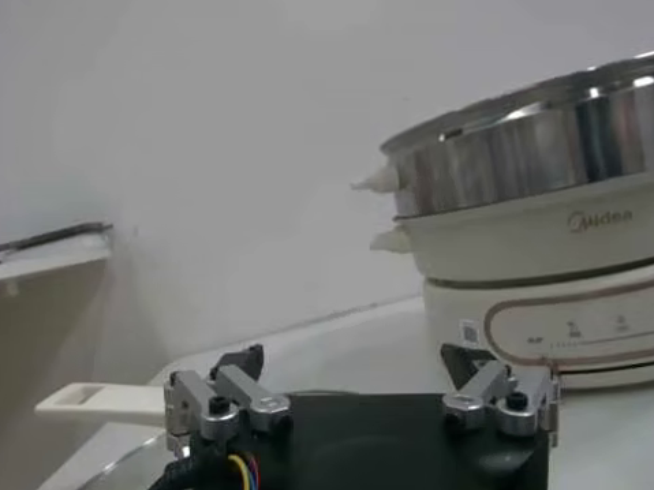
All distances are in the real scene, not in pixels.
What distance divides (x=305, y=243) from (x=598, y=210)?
20.03 inches

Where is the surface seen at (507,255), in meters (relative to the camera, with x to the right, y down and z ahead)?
(0.133, 0.008, 0.329)

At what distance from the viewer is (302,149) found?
73.7 centimetres

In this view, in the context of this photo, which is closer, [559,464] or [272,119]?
[559,464]

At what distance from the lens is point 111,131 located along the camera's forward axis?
0.739 m

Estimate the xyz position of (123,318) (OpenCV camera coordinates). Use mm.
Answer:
(-353, 128, 777)

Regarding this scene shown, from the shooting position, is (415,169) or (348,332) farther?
(348,332)

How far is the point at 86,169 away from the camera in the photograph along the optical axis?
2.451 feet

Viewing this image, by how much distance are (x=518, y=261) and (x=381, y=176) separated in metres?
0.143

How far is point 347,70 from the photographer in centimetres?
72.1

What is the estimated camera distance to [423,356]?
49.5cm

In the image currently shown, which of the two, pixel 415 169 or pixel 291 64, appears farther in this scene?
pixel 291 64

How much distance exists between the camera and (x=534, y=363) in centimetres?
33.3

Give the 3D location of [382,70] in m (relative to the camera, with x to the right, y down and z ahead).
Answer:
(0.090, -0.280, 0.720)

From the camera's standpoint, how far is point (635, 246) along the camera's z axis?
297 mm

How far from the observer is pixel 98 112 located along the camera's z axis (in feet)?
2.412

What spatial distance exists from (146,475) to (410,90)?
2.071 feet

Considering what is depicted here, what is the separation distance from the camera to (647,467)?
246 millimetres

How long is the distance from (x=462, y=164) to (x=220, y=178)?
0.499 meters

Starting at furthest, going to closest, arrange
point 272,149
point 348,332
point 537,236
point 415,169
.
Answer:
point 272,149 > point 348,332 > point 415,169 > point 537,236

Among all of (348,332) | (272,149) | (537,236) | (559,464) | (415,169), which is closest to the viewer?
(559,464)

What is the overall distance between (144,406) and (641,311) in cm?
35.1

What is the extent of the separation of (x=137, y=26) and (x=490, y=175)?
0.654 m
